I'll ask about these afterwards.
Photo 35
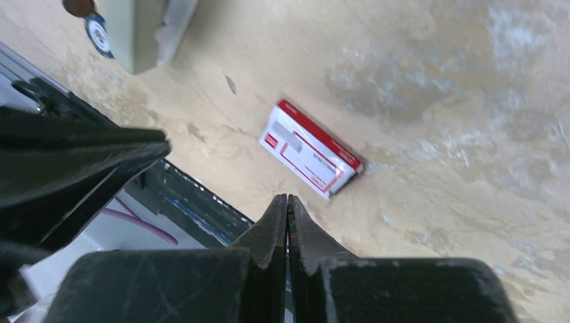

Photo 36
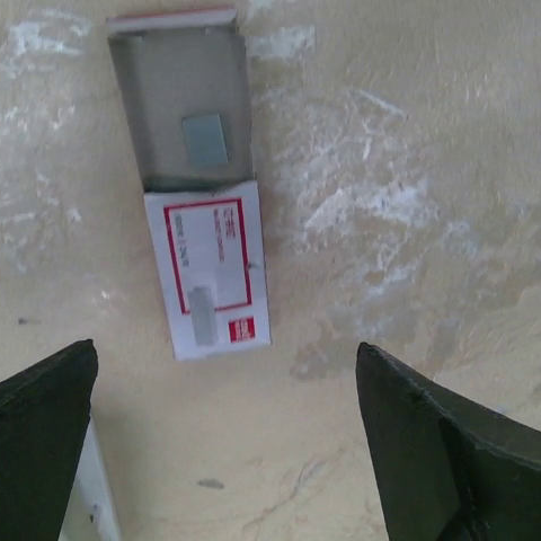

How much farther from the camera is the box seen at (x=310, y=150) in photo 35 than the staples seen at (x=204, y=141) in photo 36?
0.037 m
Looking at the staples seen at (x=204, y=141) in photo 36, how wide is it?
About 0.013 m
